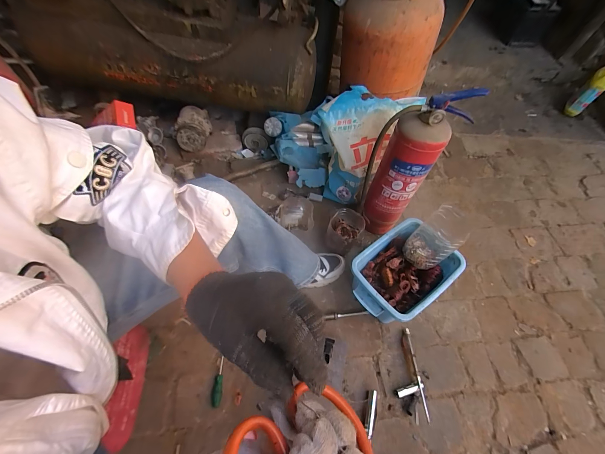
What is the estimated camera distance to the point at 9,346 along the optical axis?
19.1cm

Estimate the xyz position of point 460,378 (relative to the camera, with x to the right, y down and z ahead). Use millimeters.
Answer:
(407, 390, 689)

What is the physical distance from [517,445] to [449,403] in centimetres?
15.3

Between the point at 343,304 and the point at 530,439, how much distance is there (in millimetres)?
515

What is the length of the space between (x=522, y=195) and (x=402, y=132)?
28.21 inches

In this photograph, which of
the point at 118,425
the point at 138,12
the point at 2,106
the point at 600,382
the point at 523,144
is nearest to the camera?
the point at 2,106

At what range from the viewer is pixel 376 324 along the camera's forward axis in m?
0.748

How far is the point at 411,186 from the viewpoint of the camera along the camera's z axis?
71.2cm

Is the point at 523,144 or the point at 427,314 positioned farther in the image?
the point at 523,144

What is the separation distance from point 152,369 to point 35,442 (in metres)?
0.504

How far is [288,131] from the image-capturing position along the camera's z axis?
3.212 feet

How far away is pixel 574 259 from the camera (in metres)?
0.859

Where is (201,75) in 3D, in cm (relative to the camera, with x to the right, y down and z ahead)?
(-34.2, -51.1, 90.2)

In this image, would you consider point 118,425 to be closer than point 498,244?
Yes

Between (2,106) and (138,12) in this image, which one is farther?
(138,12)

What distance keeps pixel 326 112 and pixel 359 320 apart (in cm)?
58.3

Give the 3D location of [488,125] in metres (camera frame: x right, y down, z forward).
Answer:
(0.832, -0.454, 1.195)

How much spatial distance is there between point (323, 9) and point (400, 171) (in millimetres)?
865

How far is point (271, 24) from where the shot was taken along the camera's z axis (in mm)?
866

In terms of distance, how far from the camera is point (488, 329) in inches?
29.73

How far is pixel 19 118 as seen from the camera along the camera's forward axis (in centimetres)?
21.7

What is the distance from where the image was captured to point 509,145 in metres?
1.138

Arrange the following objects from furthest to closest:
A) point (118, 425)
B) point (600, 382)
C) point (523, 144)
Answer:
point (523, 144), point (600, 382), point (118, 425)
